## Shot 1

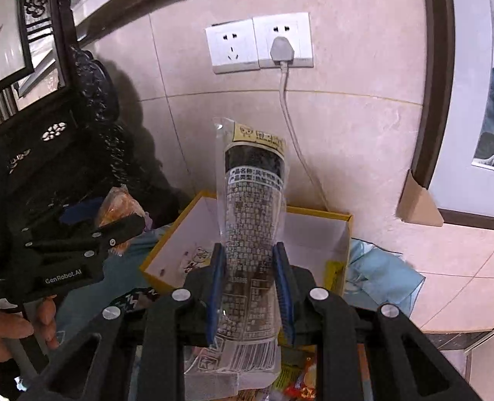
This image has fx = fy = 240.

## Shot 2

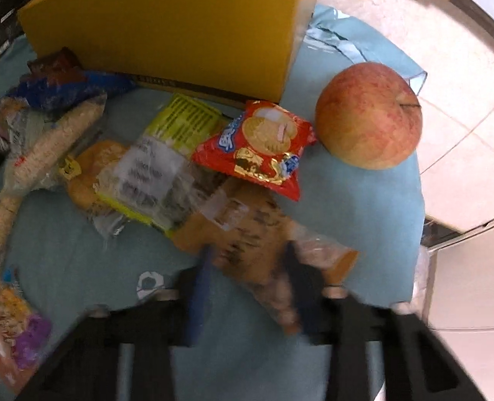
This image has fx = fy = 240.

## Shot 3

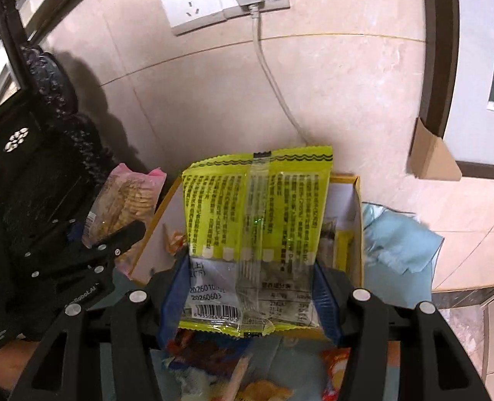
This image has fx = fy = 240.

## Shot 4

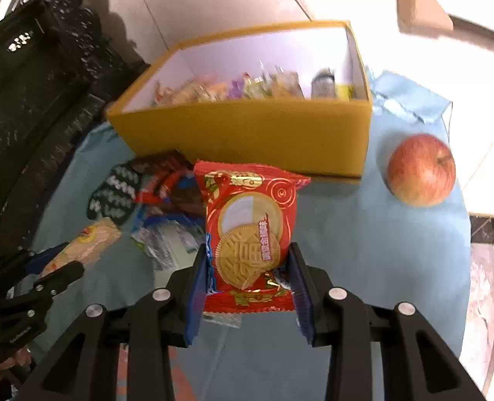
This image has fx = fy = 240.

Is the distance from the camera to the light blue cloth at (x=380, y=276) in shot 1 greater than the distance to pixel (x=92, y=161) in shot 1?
Nope.

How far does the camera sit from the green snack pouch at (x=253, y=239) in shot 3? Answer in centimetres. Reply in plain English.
It's about 10.3 cm away.

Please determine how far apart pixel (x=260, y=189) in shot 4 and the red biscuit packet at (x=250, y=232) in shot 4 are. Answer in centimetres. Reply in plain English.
My estimate is 2.2 cm.

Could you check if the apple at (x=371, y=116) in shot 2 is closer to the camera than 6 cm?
Nope.

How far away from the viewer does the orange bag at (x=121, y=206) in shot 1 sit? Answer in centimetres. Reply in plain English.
Maybe 17.4 cm.

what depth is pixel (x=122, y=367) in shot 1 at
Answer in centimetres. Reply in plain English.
5.4 cm or so.

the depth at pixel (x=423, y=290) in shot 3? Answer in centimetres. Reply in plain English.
The camera is 29.1 cm from pixel (x=423, y=290) in shot 3.

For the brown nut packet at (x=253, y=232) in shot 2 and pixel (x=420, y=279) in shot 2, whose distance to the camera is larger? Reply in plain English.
It would be pixel (x=420, y=279) in shot 2.

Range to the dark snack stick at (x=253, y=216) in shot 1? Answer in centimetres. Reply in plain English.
Around 12.6 cm.

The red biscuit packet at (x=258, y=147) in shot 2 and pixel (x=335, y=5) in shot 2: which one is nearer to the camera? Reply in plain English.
The red biscuit packet at (x=258, y=147) in shot 2 is closest.

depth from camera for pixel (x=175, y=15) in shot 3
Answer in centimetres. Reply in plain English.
I'd say 24.6 cm.

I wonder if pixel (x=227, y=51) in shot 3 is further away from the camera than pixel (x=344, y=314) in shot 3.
Yep.

